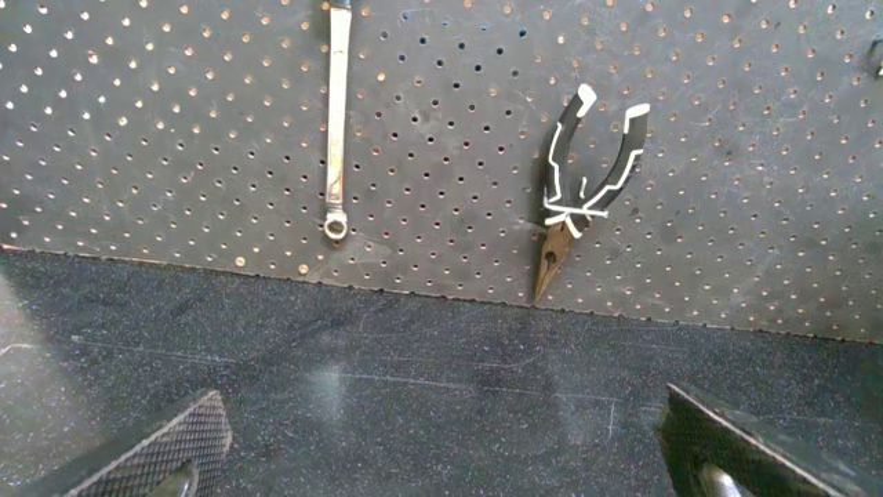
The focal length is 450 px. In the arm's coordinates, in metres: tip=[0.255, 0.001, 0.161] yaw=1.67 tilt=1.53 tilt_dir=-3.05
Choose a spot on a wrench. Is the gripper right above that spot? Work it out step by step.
Wrench: pixel (335, 118)
Where the gripper would land: below the image
Error right in the image ≈ -0.084 m
Error up in the image ≈ 0.249 m
Image right, in the arm's axes = (cos(yaw), sin(yaw)) = (cos(1.67), sin(1.67)) = (-0.099, 0.995)
Image up, in the arm's axes = (-sin(yaw), cos(yaw)) = (-0.995, -0.099)
Move = error right × image right + error up × image up = -0.084 × (-0.099, 0.995) + 0.249 × (-0.995, -0.099) = (-0.239, -0.108) m
New position = tip + move = (0.255, 0.001) + (-0.239, -0.108) = (0.016, -0.107) m
Length of the move = √((-0.239)² + (-0.108)²) = 0.262 m
Lined up (within 0.02 m)? 0.262 ≥ 0.02, so no
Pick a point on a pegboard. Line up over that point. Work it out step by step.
Pegboard: pixel (164, 138)
Where the gripper would land: below the image
Error right in the image ≈ -0.210 m
Error up in the image ≈ 0.246 m
Image right, in the arm's axes = (cos(yaw), sin(yaw)) = (cos(1.67), sin(1.67)) = (-0.099, 0.995)
Image up, in the arm's axes = (-sin(yaw), cos(yaw)) = (-0.995, -0.099)
Move = error right × image right + error up × image up = -0.210 × (-0.099, 0.995) + 0.246 × (-0.995, -0.099) = (-0.224, -0.233) m
New position = tip + move = (0.255, 0.001) + (-0.224, -0.233) = (0.031, -0.232) m
Length of the move = √((-0.224)² + (-0.233)²) = 0.323 m
Lined up before the move (within 0.02 m)? 0.323 ≥ 0.02, so no
